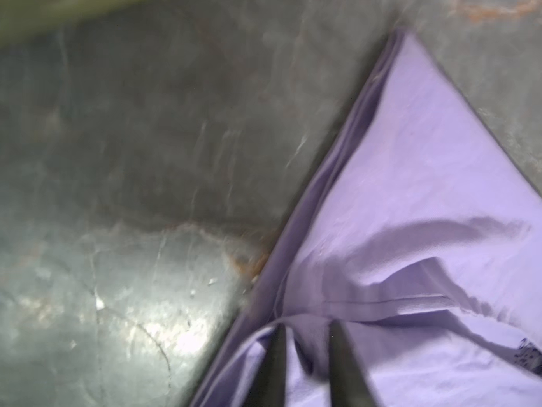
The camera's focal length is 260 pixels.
Query: How should I move — left/right, up/down — so the gripper aims at the lilac cloth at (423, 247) in inches?
Result: Right 2.5 inches, up 0.0 inches
Query: How far forward is the lilac cloth, measured from the fingertips along where the gripper points in inches?
Result: 1.9 inches
